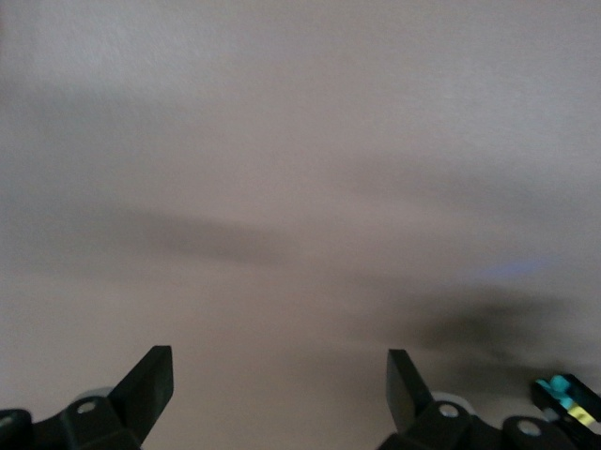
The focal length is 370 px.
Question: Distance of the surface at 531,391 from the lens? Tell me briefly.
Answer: Estimated at 34.1 cm.

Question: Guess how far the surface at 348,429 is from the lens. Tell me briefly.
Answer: The surface at 348,429 sits about 35.9 cm away.

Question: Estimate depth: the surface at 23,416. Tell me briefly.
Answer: It's 9.8 cm away.

